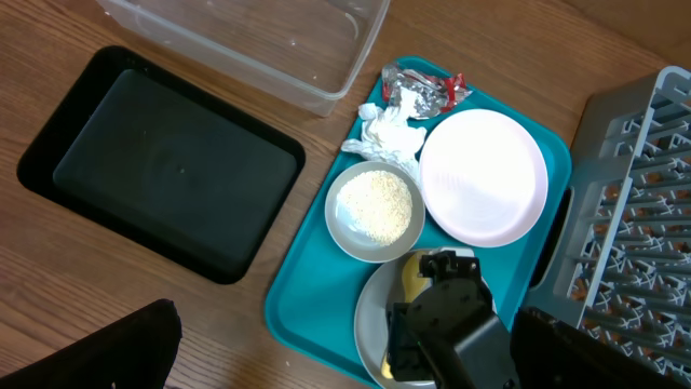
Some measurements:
Can you tell whether the black tray at pixel column 147, row 156 is broader than 0.2 meters?
Answer: Yes.
How far are the bowl at pixel column 356, row 243 and the black tray at pixel column 147, row 156 from each other? (Unit: m)
Answer: Close to 0.279 meters.
What does the bowl at pixel column 356, row 243 measure across? (Unit: m)
Answer: About 0.122 meters, judging by the image.
What's the camera depth reading for the bowl at pixel column 356, row 243? (Unit: m)
Answer: I'd estimate 0.440 meters.
